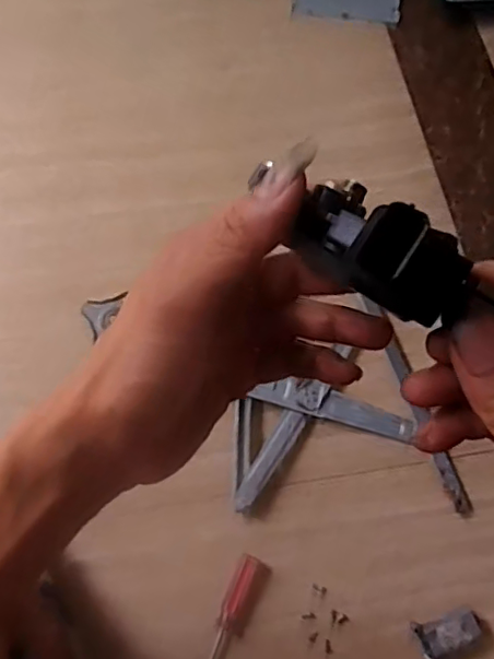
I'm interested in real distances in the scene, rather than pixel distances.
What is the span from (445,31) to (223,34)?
367 millimetres

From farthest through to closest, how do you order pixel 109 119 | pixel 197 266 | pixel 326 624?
pixel 109 119 > pixel 326 624 > pixel 197 266

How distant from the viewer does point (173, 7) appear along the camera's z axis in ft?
3.57

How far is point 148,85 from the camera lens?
1067mm

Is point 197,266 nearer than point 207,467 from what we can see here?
Yes

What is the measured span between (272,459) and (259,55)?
681 mm

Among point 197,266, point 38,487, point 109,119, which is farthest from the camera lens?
point 109,119

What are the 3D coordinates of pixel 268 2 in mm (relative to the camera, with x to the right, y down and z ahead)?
(35, -557, 1083)

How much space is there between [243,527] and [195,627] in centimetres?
12.3

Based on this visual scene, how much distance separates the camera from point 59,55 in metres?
1.06

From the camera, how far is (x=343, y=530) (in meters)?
0.77

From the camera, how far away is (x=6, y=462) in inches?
9.35

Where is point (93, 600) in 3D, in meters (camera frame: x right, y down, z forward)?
(-0.177, 0.311, 0.718)

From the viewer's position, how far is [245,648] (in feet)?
2.37

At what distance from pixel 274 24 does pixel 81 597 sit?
925 mm

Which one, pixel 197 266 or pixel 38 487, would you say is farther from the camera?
pixel 38 487

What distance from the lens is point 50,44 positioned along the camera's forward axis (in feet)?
3.48

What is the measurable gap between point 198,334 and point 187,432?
64 mm

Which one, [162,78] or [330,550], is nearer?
[330,550]

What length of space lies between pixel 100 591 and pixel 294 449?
0.932 ft

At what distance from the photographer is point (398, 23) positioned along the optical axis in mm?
1067

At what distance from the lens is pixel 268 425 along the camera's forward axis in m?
0.81

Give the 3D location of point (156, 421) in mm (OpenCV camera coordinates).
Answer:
(-35, 36, 245)
